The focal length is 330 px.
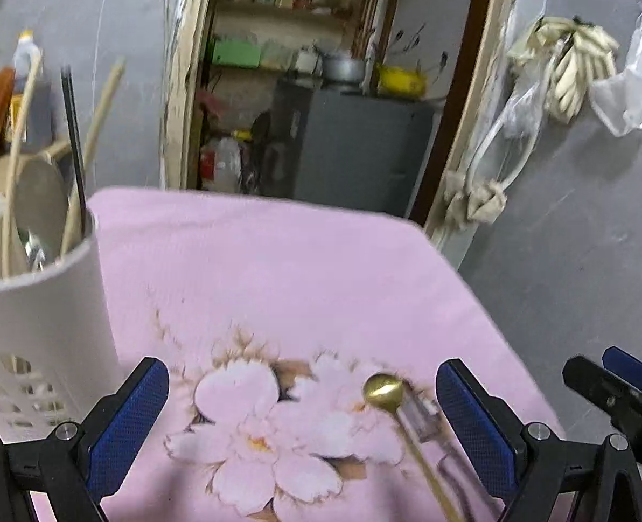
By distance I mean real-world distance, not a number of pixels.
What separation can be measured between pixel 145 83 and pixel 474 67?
0.78 metres

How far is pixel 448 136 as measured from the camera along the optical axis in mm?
823

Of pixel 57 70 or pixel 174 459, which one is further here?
pixel 57 70

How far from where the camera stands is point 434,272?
38.0cm

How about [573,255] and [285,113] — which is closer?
[573,255]

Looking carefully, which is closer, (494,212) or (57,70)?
(57,70)

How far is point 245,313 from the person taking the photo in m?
0.25

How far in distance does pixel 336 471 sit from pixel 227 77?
6.378 feet

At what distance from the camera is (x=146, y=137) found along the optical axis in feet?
1.88

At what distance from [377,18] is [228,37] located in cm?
84.6

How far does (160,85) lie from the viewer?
52.6cm

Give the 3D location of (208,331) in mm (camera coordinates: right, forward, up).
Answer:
(-80, 223, -50)

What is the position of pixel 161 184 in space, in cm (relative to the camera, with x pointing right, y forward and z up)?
(-34.1, 64.1, 16.6)

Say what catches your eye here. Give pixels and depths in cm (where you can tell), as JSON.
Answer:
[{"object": "silvery utensil", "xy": [421, 423], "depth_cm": 19.9}, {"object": "white perforated plastic utensil holder", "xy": [0, 322]}, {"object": "pink flower-printed cloth", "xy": [287, 280], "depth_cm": 29.5}, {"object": "slim gold metal spoon", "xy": [416, 452], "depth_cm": 17.7}]

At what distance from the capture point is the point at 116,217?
0.31m

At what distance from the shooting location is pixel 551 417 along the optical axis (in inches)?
8.57

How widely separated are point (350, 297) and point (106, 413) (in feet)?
0.80

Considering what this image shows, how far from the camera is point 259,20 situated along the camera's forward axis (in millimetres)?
1497
